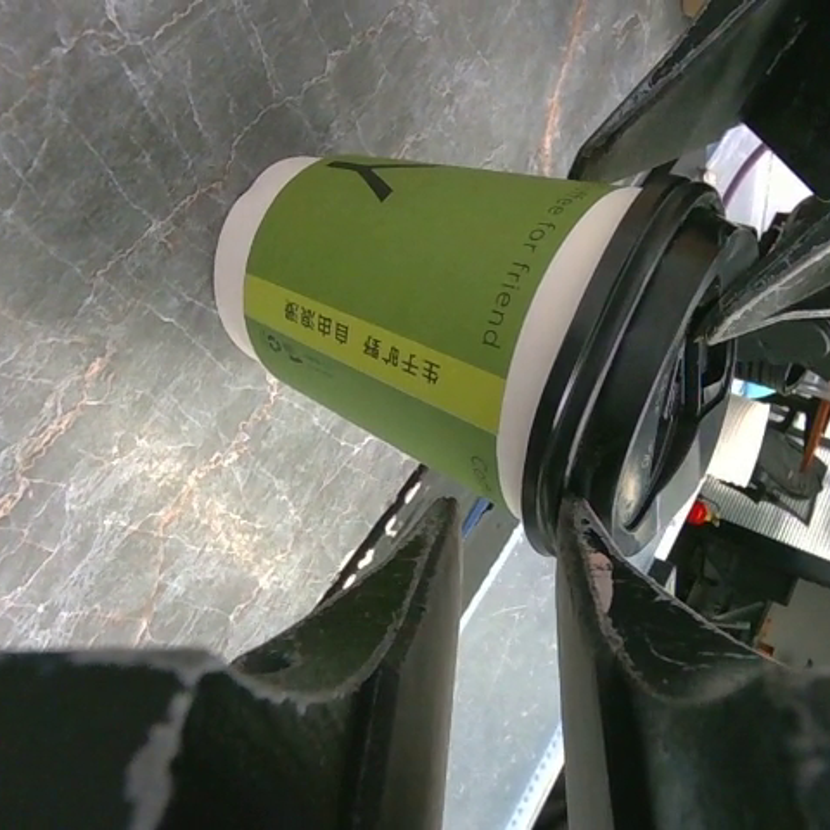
Check whether the end effector's approach axis comes within 2 centimetres of the black-lidded green paper cup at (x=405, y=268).
Answer: no
Advance the TCP 8 centimetres along its approach direction: would it remain short of the black-lidded green paper cup?
Answer: no
